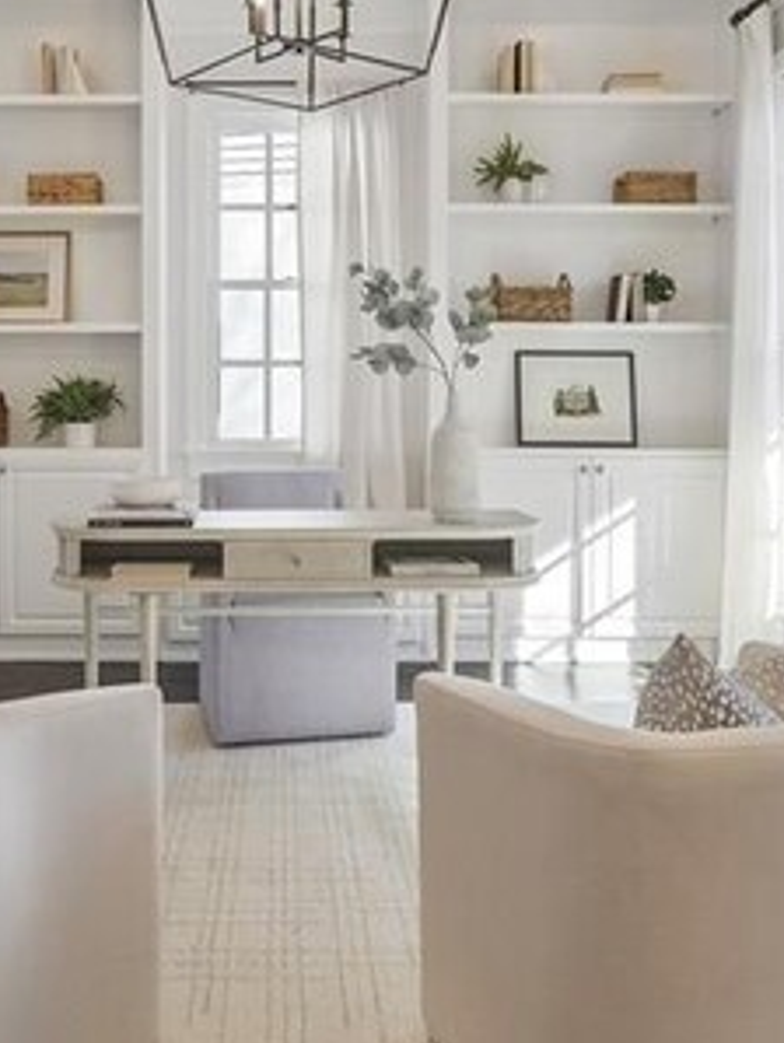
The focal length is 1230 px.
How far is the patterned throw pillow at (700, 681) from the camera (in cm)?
156.7
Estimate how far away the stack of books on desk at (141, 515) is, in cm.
328.9
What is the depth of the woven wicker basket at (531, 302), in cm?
510.2
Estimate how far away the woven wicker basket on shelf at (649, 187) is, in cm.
505.9
